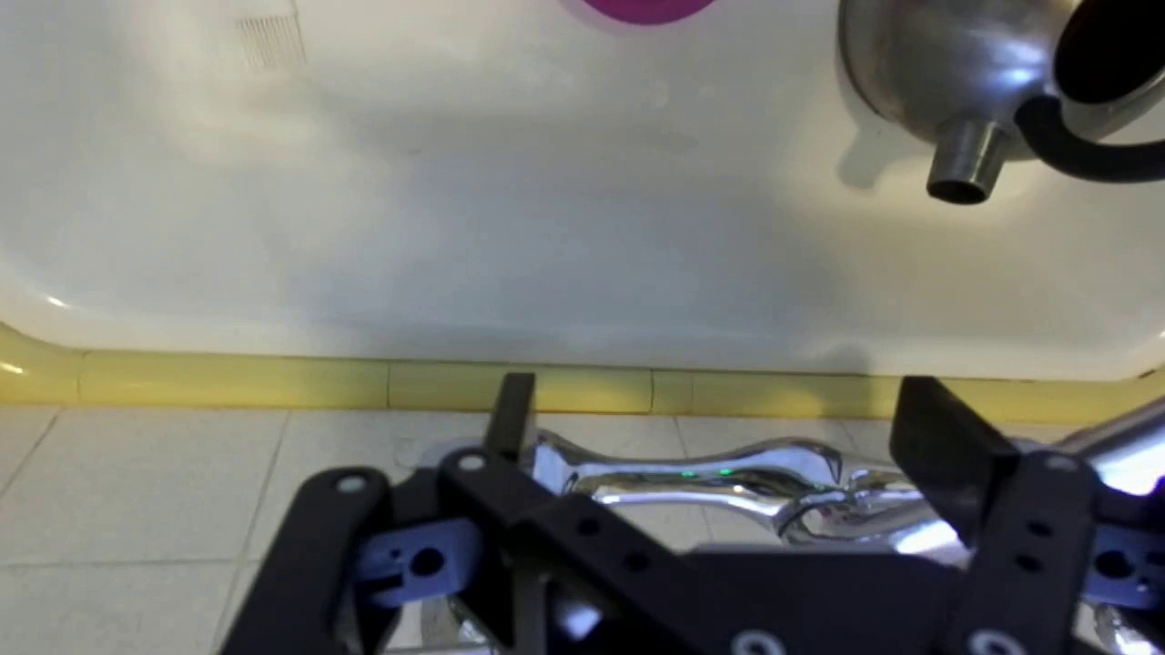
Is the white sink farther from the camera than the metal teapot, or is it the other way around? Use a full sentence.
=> Depth comparison of the white sink and the metal teapot: the farther is the white sink.
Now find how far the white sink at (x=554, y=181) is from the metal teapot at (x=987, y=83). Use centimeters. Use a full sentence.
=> Taking depth into account, the metal teapot at (x=987, y=83) and the white sink at (x=554, y=181) are 26.8 centimeters apart.
